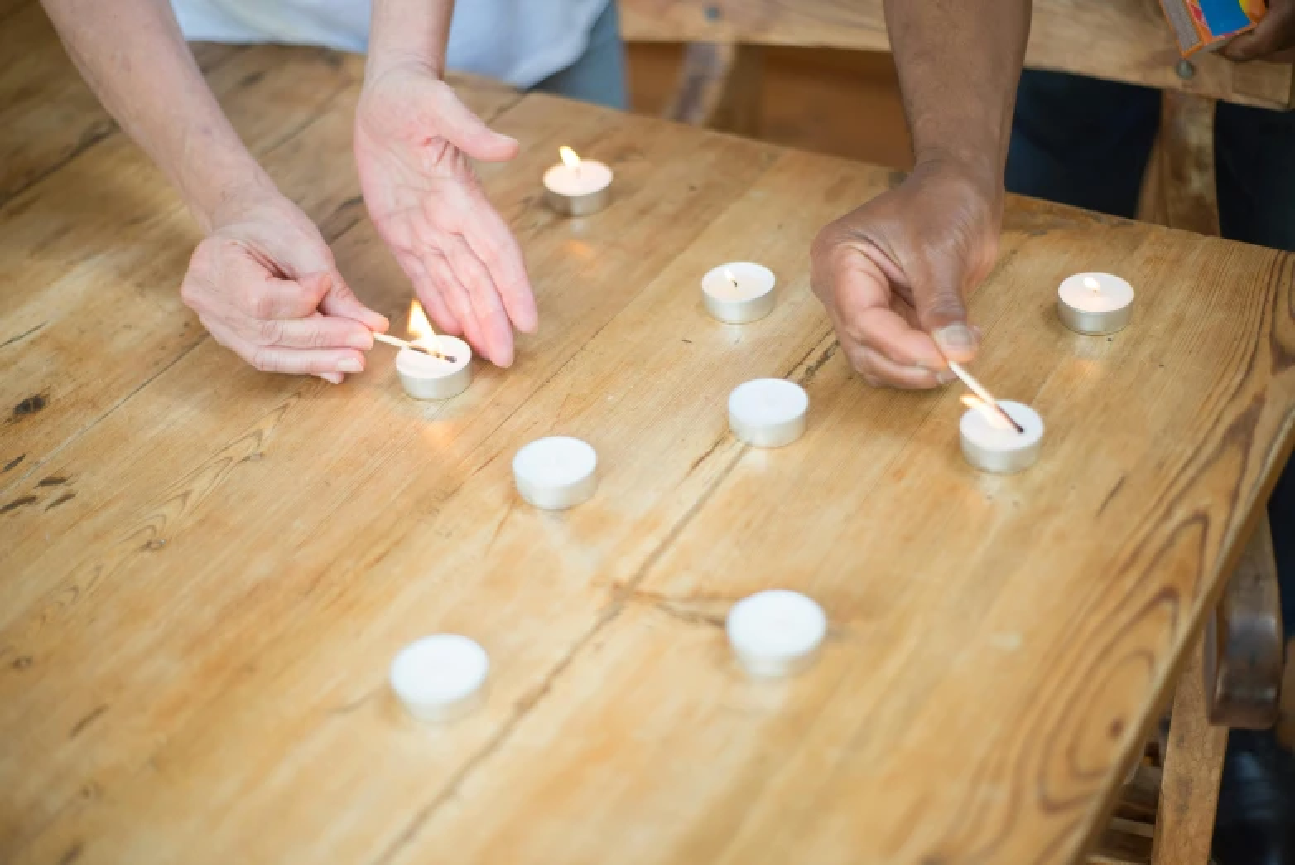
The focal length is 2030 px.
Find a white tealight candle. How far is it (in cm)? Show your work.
Pixel: (775, 632)
Edges: (729, 637), (827, 627)
Size in the image = sqrt((827 - 729)**2 + (637 - 627)**2) = 99 px
True size ~ 3.9 cm
Depth = focal length * true size / size in the image = 2030 * 3.9 / 99 = 80.0 cm
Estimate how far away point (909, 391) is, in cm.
92.6
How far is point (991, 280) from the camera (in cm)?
98.3
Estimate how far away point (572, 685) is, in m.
0.81
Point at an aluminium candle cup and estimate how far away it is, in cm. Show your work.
Pixel: (439, 676)
Edges: (393, 690), (489, 663)
Size in the image = sqrt((489 - 393)**2 + (690 - 663)**2) = 100 px
True size ~ 3.9 cm
Depth = focal length * true size / size in the image = 2030 * 3.9 / 100 = 79.2 cm
